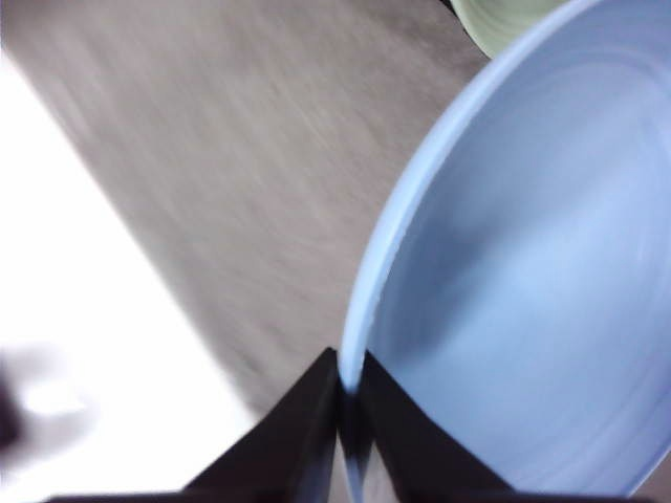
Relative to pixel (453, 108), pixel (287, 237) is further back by 9 inches.
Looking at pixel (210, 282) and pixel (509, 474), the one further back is pixel (210, 282).
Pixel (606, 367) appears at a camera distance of 7 inches.
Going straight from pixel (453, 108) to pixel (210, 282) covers 10 inches.
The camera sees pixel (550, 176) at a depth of 6 inches.
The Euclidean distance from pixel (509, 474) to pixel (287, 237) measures 8 inches.
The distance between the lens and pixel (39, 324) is 13 inches.
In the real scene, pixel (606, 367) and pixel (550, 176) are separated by 3 inches, point to point.
